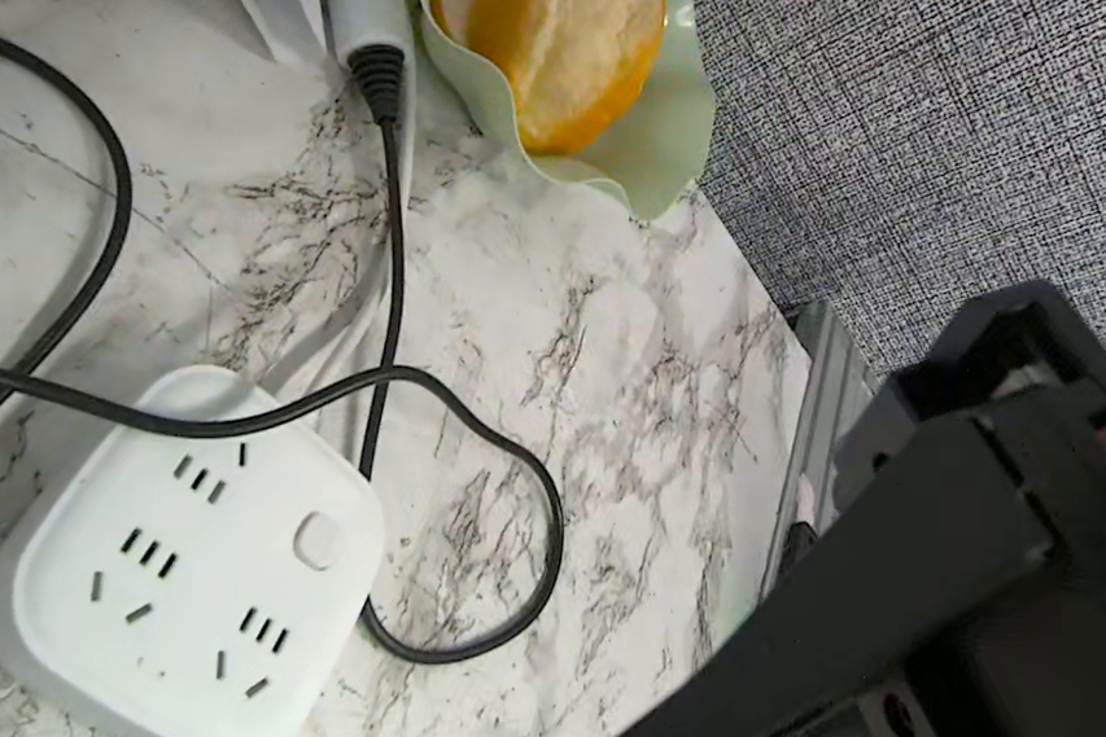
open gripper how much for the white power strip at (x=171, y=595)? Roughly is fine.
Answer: 10 cm
